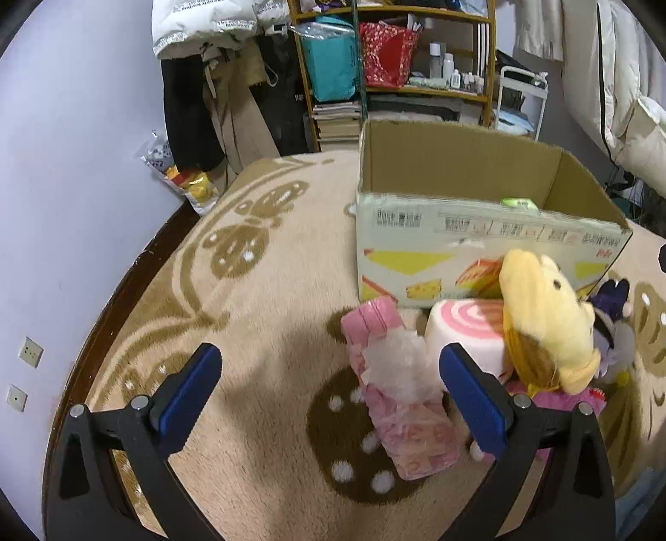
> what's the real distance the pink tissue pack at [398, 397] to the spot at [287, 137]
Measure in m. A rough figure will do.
roughly 1.10 m
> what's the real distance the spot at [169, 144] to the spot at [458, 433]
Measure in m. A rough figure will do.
roughly 1.07 m
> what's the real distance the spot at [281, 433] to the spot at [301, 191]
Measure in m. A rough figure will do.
roughly 0.31 m
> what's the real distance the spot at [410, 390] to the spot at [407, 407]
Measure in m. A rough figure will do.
roughly 0.01 m
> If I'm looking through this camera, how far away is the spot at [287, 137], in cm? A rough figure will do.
roughly 101 cm
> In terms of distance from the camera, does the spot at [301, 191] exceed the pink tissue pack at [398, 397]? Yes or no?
yes
